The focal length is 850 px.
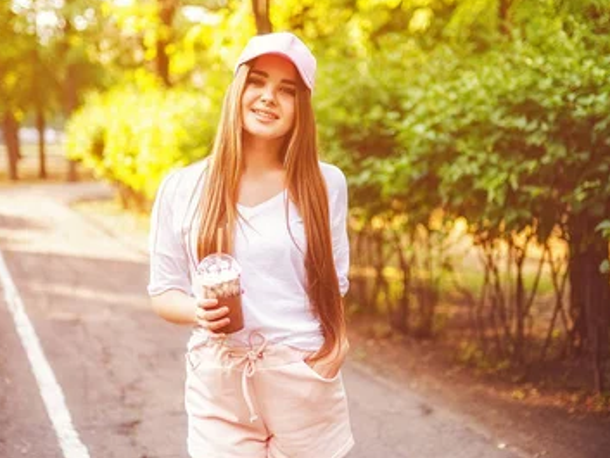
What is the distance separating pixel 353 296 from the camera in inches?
384

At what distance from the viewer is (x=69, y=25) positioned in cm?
3757

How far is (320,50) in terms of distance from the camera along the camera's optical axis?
10.6 metres

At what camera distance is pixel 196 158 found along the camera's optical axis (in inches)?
462

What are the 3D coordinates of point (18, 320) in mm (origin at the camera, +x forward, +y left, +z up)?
(9011, 3020, -966)

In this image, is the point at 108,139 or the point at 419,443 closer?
the point at 419,443

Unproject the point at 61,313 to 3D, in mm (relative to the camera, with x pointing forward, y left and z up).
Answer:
(9426, 2686, -935)

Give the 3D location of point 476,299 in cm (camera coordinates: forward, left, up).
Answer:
(1029, -209, -86)

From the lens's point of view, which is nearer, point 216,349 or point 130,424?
point 216,349

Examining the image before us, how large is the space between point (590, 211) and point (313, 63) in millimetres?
3503

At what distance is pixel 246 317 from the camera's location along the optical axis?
259 cm

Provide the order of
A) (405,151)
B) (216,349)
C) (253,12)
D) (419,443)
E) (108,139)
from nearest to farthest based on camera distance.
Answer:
1. (216,349)
2. (419,443)
3. (405,151)
4. (253,12)
5. (108,139)

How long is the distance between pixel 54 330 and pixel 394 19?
7127 millimetres

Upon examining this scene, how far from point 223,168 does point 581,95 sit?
366cm

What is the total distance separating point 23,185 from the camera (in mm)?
36076

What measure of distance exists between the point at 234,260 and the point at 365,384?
4.81 m

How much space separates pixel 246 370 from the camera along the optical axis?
8.34 feet

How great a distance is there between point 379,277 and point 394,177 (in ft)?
6.27

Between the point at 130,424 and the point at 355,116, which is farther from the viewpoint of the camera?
the point at 355,116

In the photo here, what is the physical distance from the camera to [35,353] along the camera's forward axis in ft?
25.2

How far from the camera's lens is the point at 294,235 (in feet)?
8.61

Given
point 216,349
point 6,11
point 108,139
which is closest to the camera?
point 216,349

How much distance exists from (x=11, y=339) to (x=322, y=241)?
249 inches
